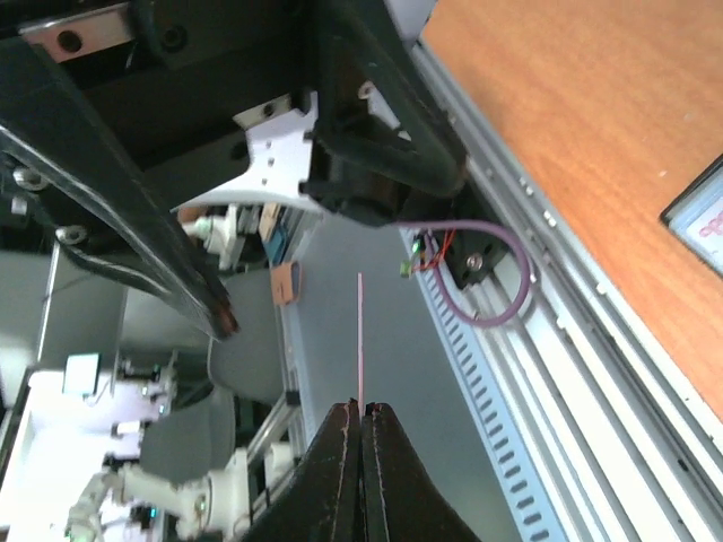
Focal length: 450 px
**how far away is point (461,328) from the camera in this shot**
I'd say 41.4 cm.

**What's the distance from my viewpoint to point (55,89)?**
Maybe 9.5 cm.

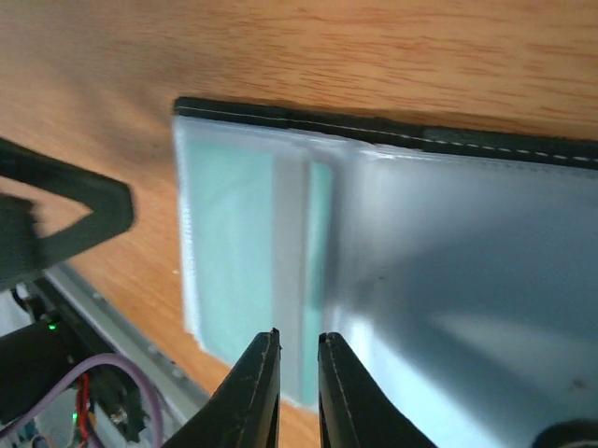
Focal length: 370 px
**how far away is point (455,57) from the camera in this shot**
I'd say 7.6 cm.

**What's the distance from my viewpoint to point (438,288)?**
Maybe 8.9 cm.

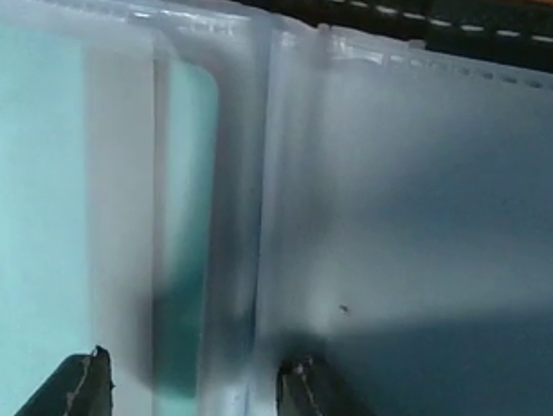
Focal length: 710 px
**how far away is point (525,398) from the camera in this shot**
I'd say 8.0 cm.

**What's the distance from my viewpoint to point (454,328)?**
Maybe 7.9 cm.

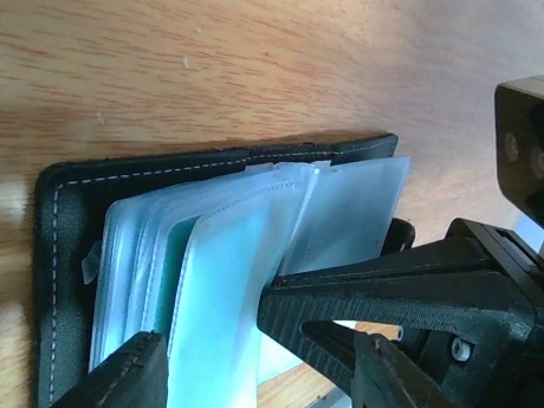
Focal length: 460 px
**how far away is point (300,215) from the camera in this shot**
I'd say 15.6 cm.

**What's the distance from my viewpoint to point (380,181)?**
Maybe 18.7 cm.

